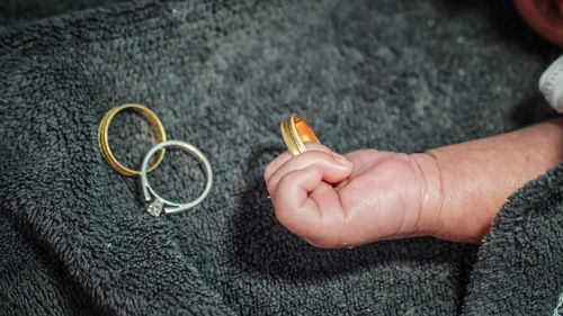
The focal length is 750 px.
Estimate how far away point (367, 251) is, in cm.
22.3
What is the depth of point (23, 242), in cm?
21.0
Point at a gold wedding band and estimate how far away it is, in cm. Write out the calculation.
Pixel: (105, 137)
Opposite edges: (104, 155), (159, 119)
Size in pixels = sqrt((159 - 104)^2 + (155 - 119)^2) = 66 px
Physical size: about 2.0 cm
Distance = focal length * physical size / size in pixels = 750 * 2.0 / 66 = 22.7 cm
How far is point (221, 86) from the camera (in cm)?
24.2
